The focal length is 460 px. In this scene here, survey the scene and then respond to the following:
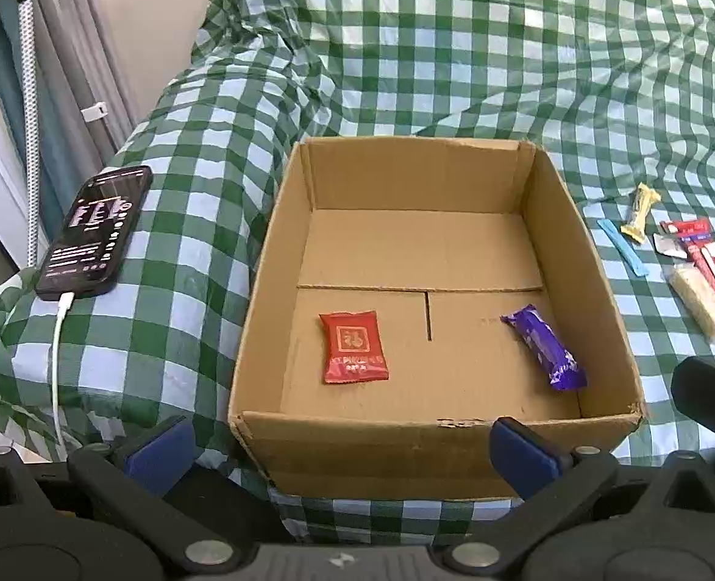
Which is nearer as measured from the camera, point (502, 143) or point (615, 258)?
point (502, 143)

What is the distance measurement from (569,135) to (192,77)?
58.5 cm

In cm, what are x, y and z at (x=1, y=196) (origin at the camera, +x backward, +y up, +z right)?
(-81.4, 23.7, -83.9)

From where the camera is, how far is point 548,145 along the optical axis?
2.127 ft

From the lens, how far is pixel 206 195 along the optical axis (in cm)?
40.7

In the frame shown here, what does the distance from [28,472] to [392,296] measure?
40.9 cm

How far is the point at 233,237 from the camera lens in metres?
0.41

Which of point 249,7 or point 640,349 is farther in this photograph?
point 249,7

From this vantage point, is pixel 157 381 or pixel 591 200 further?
pixel 591 200

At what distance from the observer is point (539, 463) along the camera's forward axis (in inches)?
3.96

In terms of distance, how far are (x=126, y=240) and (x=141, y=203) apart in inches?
2.17

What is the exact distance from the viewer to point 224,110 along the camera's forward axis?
0.51 metres

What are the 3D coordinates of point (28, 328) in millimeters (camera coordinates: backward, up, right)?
(-274, -26, -245)

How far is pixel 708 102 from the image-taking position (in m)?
0.60

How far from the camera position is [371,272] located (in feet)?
1.60

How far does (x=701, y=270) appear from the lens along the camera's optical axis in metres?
0.48

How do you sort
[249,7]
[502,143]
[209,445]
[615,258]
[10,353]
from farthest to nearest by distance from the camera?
[249,7] → [615,258] → [502,143] → [209,445] → [10,353]

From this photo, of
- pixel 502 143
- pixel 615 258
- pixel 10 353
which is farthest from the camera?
pixel 615 258

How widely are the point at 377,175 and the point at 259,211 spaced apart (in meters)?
0.14

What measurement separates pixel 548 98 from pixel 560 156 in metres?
0.09

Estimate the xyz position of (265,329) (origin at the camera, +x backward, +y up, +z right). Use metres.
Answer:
(-0.355, -0.031, -0.073)

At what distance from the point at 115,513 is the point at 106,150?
0.92 m

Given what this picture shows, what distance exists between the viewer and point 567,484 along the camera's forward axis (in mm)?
77
